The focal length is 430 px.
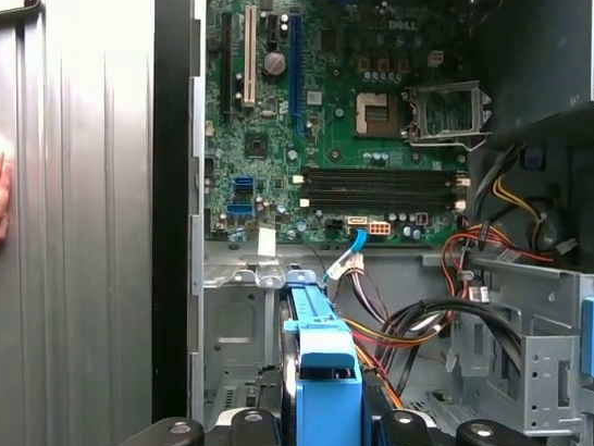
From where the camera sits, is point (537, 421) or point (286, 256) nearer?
point (537, 421)

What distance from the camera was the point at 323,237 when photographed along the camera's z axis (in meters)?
0.39

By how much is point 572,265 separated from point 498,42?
21.0cm

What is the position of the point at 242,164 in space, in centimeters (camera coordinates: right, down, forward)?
(-4.9, -5.2, 38.4)

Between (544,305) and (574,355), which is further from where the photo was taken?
(544,305)

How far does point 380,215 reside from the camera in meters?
0.39

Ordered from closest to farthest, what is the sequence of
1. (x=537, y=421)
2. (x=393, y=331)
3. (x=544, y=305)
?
(x=537, y=421) → (x=544, y=305) → (x=393, y=331)

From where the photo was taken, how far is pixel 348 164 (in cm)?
39.3

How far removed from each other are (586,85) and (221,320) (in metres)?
0.33

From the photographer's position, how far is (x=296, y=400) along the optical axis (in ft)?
0.44

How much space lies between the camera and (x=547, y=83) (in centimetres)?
30.3

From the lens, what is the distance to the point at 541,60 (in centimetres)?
31.0

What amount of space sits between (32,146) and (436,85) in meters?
0.37

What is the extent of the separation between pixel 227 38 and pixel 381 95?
0.15 meters

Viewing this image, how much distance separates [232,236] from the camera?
381 millimetres

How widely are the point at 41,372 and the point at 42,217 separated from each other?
143mm

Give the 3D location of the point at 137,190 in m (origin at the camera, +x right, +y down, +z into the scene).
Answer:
(-0.147, -0.030, 0.394)

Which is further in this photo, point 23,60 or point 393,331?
point 23,60

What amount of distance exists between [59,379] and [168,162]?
0.28 metres

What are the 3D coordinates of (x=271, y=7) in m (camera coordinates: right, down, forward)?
(-0.023, -0.193, 0.386)

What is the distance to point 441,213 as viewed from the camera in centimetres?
39.8

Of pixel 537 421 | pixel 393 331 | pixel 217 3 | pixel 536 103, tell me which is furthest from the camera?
pixel 217 3

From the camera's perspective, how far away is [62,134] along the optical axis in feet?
1.28
